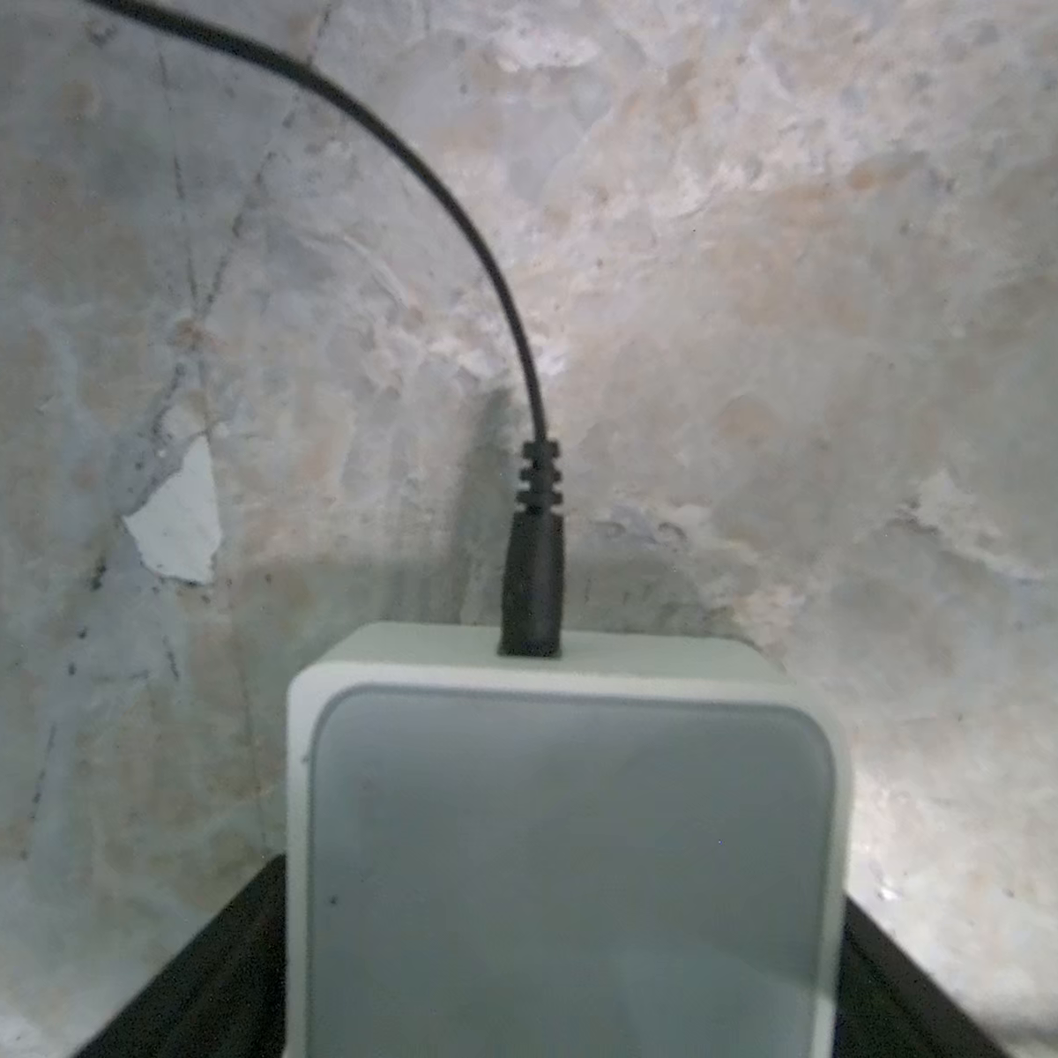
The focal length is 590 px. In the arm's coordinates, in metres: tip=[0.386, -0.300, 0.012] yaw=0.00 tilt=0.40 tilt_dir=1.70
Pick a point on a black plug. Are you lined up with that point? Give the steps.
Black plug: at (521, 589)
Going straight down, the gripper lands at: (525, 874)
Offset right in the image ≈ 0.001 m
Offset up in the image ≈ 0.047 m
Image right, in the arm's axes = (cos(yaw), sin(yaw)) = (cos(0.00), sin(0.00)) = (1.000, 0.000)
Image up, in the arm's axes = (-sin(yaw), cos(yaw)) = (0.000, 1.000)
Move = offset right * image right + offset up * image up = 0.001 * (1.000, 0.000) + 0.047 * (0.000, 1.000) = (0.001, 0.047) m
Target = tip + move = (0.386, -0.300) + (0.001, 0.047) = (0.387, -0.253) m
Length of the move = sqrt(0.001^2 + 0.047^2) = 0.047 m
Lined up (within 0.02 m)? 0.047 >= 0.02, so no
